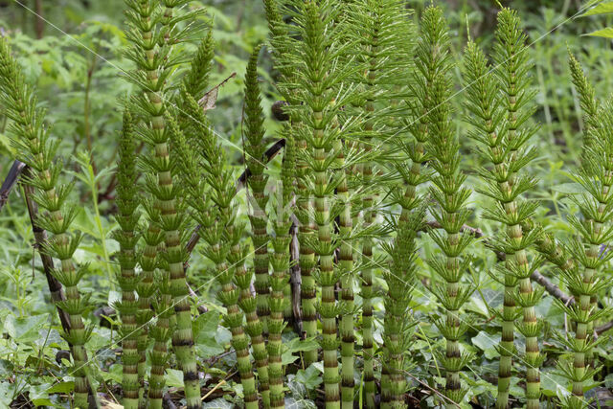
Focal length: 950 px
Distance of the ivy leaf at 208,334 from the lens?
4.3 ft or so.
